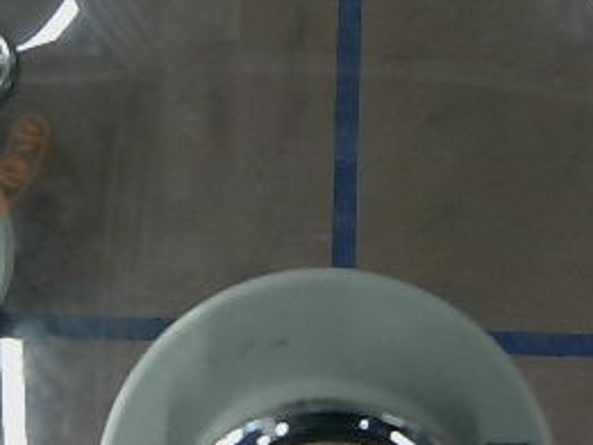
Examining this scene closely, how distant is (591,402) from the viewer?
17.19 inches

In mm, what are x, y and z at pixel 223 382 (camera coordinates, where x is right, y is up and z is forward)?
(-11, -23, 155)

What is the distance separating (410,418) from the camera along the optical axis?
0.14 metres

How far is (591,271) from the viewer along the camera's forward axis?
0.42 metres

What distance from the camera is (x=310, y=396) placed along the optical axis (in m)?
0.15

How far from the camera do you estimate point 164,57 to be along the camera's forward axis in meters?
0.23

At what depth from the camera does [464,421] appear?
15.2 cm

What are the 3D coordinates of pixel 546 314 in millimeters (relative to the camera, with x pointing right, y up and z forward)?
(103, -37, 447)

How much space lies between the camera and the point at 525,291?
430mm

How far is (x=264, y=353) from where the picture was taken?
0.16 meters

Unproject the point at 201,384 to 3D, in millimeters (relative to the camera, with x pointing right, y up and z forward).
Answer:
(-14, -23, 155)

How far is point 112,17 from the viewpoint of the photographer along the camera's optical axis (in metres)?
0.21
